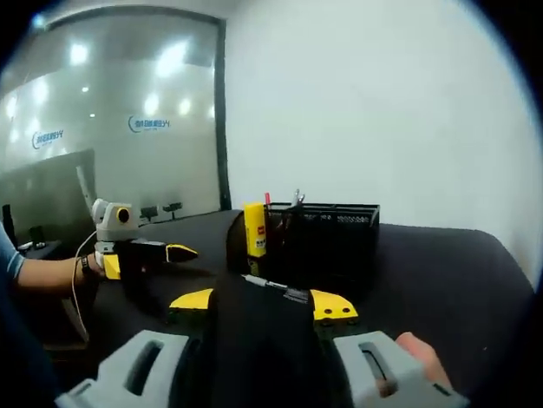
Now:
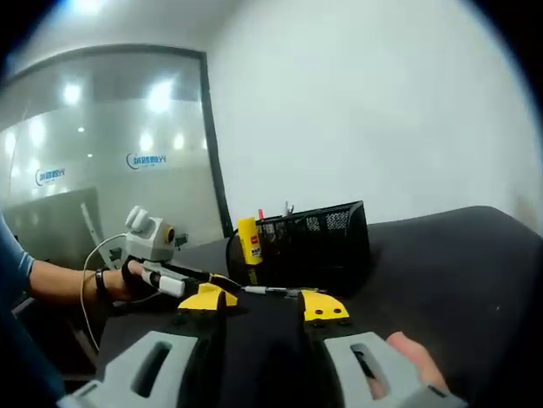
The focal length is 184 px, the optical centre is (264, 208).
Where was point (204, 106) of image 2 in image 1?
[216, 73]
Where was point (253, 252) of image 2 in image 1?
[258, 243]
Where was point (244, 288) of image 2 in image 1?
[244, 276]
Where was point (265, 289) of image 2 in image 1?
[266, 282]
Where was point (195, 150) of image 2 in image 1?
[201, 117]
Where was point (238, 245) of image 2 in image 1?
[242, 232]
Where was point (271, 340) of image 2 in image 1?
[275, 351]
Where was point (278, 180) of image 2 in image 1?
[285, 159]
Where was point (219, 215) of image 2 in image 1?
[219, 187]
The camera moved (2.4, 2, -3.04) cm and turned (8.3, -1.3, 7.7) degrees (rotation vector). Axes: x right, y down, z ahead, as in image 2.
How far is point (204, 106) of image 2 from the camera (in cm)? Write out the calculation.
In image 1: (216, 73)
Lens distortion: too large to triangulate
Estimated depth ≈ 113.7 cm
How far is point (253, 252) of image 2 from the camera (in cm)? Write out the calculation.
In image 1: (258, 243)
Lens distortion: small
Corrected for the turn = (258, 243) rotated by (-8.3, 1.3, -7.7) degrees = (269, 272)
Disparity in y = 272 - 252 = 20 px
Pixels from centre = 272 - 208 = 64 px
Depth = (focal length * move down - pixels from centre * move ahead) / disparity = (184 * 2 - 64 * (-3.04)) / 20 = (368 - (-194.56)) / 20 = 562.56 / 20 = 28.1 cm
